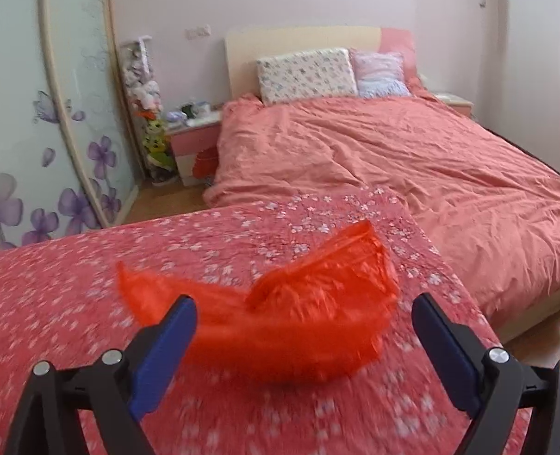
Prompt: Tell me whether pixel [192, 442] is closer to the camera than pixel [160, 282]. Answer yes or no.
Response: yes

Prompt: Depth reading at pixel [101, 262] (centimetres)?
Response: The camera is 27.7 cm from pixel [101, 262].

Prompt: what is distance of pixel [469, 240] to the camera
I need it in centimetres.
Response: Somewhere near 54.9 cm.

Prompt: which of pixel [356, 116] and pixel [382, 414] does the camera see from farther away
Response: My answer is pixel [356, 116].

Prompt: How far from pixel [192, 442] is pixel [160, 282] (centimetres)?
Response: About 10.5 cm.

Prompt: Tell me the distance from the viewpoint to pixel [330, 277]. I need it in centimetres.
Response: That's 15.6 cm.

